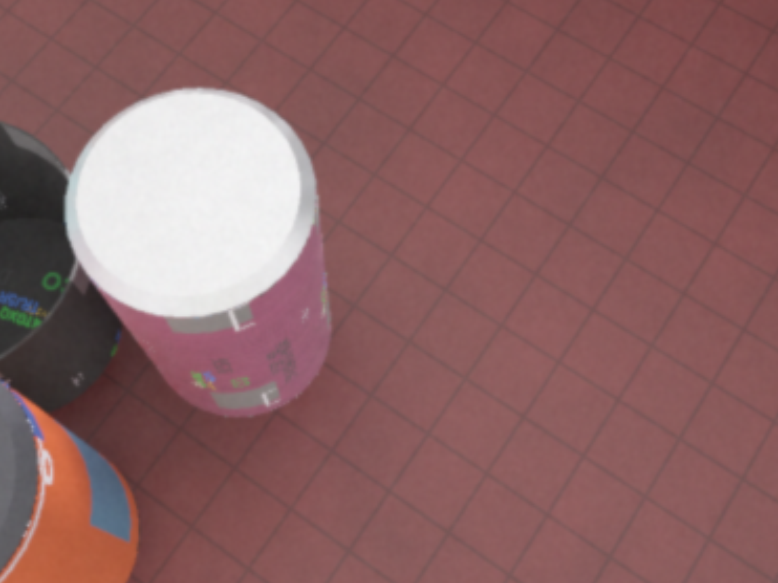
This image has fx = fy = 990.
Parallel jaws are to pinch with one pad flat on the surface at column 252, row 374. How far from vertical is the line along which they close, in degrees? 90
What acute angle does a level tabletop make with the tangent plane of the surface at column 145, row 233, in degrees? 0
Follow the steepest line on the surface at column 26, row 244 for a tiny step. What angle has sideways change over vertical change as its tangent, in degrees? 90
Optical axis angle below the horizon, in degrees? 70
